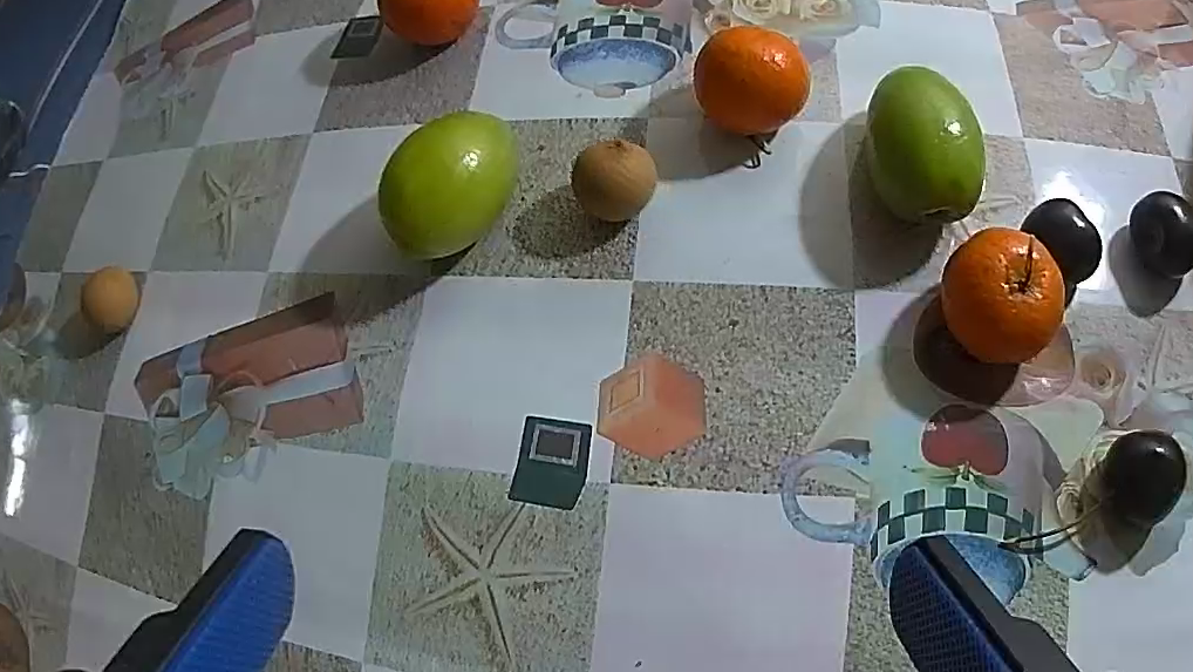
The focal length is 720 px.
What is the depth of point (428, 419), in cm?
20.8
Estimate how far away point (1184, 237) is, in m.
0.164
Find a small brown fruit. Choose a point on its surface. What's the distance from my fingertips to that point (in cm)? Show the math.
Where the fingertips would meet: at (583, 512), depth ≈ 13.1 cm
Small brown fruit: at (612, 181), depth ≈ 20.5 cm
Forward = object depth − fingertip depth = 20.5 − 13.1 = 7.4 cm
Right of the fingertips ≈ 0.8 cm
Down from the fingertips ≈ -7.6 cm
Distance = √(forward² + right² + down²) = √(7.4² + 0.8² + (-7.6)²) = 10.6 cm
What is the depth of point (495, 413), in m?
0.205
